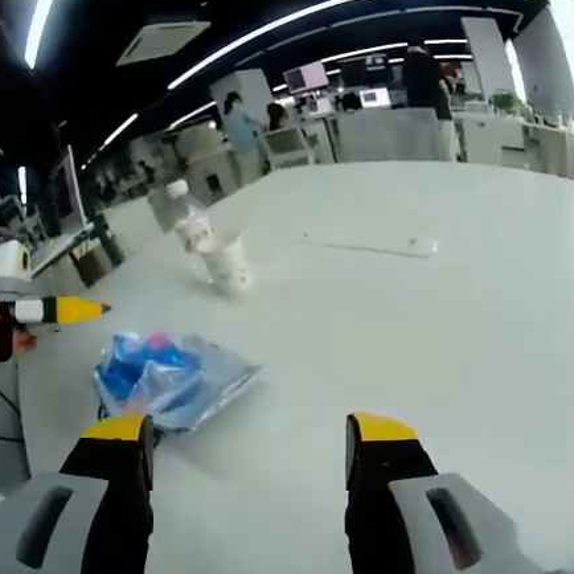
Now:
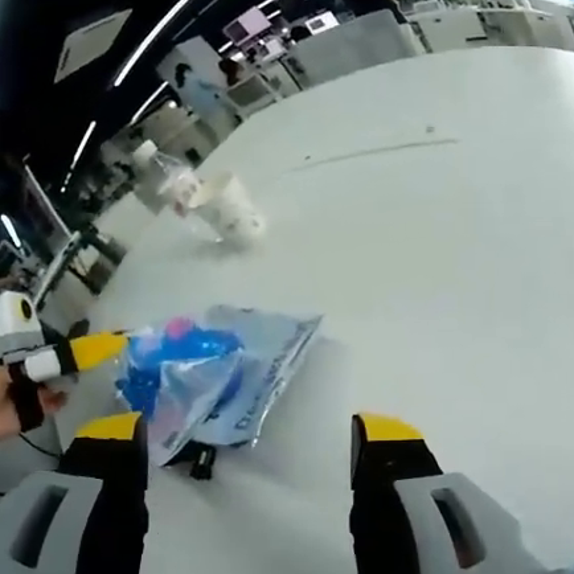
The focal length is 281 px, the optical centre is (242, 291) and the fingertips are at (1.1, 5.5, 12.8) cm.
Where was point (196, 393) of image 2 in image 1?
[162, 390]
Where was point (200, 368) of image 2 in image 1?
[171, 373]
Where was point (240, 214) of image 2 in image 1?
[233, 270]
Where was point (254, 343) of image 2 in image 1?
[212, 369]
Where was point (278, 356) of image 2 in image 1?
[226, 383]
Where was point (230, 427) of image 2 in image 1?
[179, 421]
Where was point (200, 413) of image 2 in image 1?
[160, 404]
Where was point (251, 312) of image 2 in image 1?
[217, 348]
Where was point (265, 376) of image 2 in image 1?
[213, 393]
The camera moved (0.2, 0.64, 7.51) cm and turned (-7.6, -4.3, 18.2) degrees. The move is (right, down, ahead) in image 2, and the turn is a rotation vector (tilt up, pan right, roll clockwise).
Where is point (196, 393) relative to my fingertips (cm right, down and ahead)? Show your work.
Match in image 1: (162, 390)
Lens distortion: too large to triangulate
Depth ≈ 16.7 cm
Right of the camera ≈ -3.0 cm
Down from the camera ≈ 6.5 cm
Offset = (right, down, depth) − fingertips = (-3.0, 6.5, 16.7) − (1.1, 5.5, 12.8) = (-4.1, 1.0, 3.9) cm
If I closed now, would that point be between the fingertips? no
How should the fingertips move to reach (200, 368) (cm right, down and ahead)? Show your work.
Match in image 1: (171, 373)
Lens distortion: too large to triangulate
Depth ≈ 16.6 cm
Right of the camera ≈ -2.6 cm
Down from the camera ≈ 4.7 cm
Offset = (right, down, depth) − fingertips = (-2.6, 4.7, 16.6) − (1.1, 5.5, 12.8) = (-3.7, -0.8, 3.8) cm
If I closed now, would that point be between the fingertips? no
